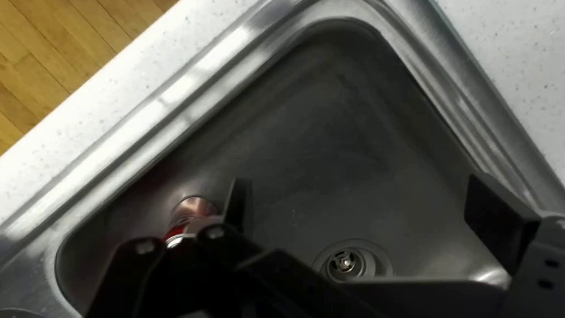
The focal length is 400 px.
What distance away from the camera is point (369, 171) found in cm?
50.0

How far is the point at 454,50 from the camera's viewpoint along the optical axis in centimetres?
33.6

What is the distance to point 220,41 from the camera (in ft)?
1.026

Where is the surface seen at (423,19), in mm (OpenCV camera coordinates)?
(116, -115, 328)

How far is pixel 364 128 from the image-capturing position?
484 millimetres

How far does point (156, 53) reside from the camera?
1.025ft

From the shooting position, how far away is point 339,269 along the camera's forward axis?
52.8cm

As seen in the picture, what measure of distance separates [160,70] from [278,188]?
0.222 meters

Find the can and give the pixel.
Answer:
(175, 238)

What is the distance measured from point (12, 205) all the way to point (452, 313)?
0.346 meters

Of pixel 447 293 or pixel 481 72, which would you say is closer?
pixel 447 293

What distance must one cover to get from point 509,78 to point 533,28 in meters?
0.046

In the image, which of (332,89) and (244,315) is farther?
(332,89)

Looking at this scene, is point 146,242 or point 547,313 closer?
point 547,313

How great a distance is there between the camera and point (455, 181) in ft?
1.626

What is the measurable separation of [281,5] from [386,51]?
9.6cm

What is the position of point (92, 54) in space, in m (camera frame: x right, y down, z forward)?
(-0.527, -0.290, 1.109)

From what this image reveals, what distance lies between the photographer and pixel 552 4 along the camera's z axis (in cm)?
34.1
